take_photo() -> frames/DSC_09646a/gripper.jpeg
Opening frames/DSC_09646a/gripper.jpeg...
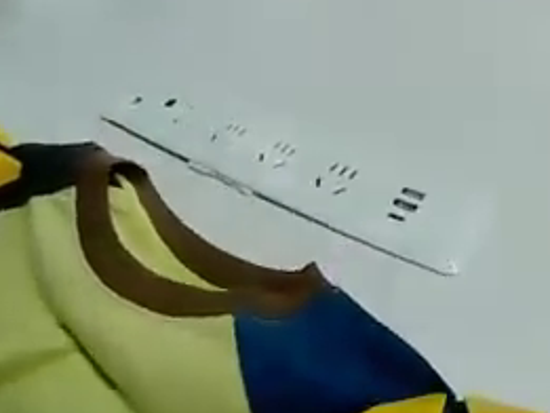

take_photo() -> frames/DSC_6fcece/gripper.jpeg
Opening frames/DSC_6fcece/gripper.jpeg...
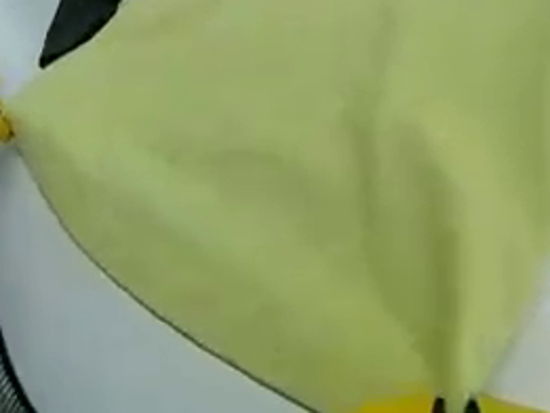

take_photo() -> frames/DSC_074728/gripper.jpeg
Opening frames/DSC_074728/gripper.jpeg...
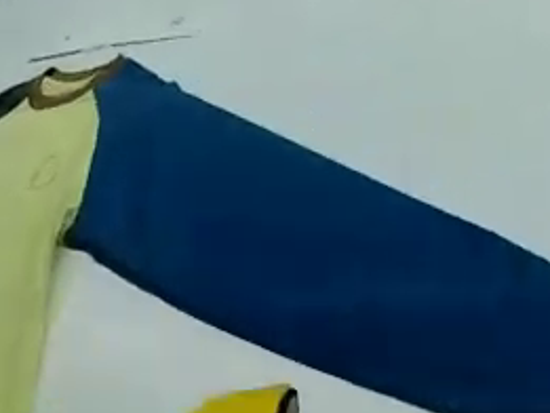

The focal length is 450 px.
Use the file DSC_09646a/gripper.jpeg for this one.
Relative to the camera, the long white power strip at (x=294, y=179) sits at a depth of 25.1 cm.
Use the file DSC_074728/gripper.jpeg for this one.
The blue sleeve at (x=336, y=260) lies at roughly 21.5 cm from the camera.
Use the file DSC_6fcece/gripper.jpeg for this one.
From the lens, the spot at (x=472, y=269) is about 12.3 cm away.
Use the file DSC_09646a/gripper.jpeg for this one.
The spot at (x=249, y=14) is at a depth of 45.4 cm.
